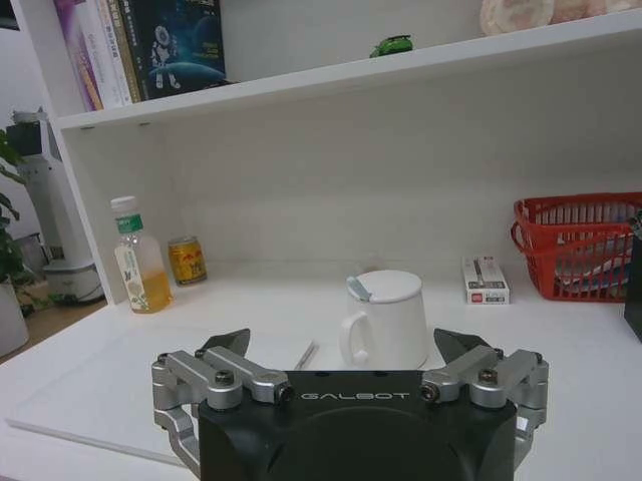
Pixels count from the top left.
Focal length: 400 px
### Who's closer to the camera, the white mug seen at 386,319 or the spot at pixel 132,106?
A) the white mug seen at 386,319
B) the spot at pixel 132,106
A

### Who's closer to the camera, the spot at pixel 390,381 or the spot at pixel 545,19?
A) the spot at pixel 545,19
B) the spot at pixel 390,381
B

### Who's closer to the camera, the spot at pixel 48,171 or the spot at pixel 272,53?
A) the spot at pixel 48,171
B) the spot at pixel 272,53
B

### depth from camera for the spot at pixel 124,278
A) 27 inches
B) 50 inches
A

### Where along the depth axis is the spot at pixel 79,121, counting from the camera?
A) 25 inches
B) 92 inches
C) 175 inches
D) 48 inches
A

### Length of the straight line joining the white mug seen at 386,319 and the spot at pixel 390,381?
A) 5 inches
B) 11 inches
C) 7 inches
D) 17 inches
B

